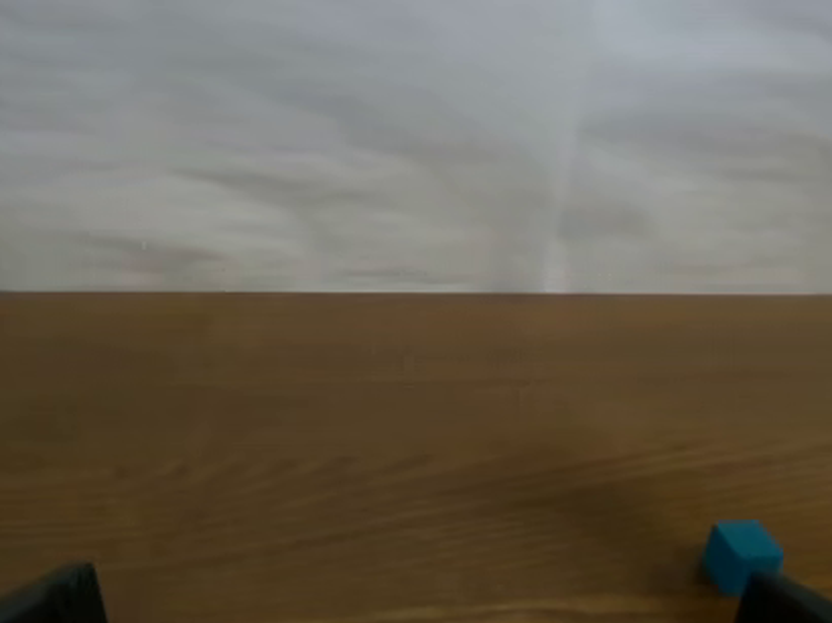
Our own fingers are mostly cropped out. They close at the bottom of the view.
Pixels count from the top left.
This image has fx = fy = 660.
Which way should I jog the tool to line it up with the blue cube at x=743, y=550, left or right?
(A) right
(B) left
(A)
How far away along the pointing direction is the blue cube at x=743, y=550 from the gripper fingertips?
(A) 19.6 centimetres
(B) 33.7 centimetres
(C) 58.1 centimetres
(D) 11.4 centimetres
(A)
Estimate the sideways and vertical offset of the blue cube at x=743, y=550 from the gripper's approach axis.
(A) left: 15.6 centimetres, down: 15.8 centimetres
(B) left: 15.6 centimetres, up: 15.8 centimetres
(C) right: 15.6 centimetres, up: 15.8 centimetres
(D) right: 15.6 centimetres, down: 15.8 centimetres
(D)
